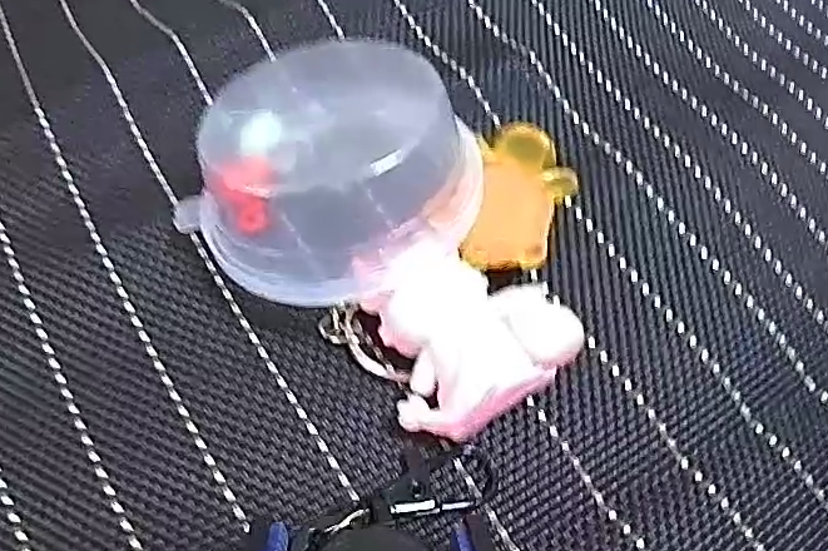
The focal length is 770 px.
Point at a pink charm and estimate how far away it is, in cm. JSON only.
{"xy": [481, 347], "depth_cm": 14.1}
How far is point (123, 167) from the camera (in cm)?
17.4
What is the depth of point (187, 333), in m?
0.16
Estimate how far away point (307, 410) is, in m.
0.15
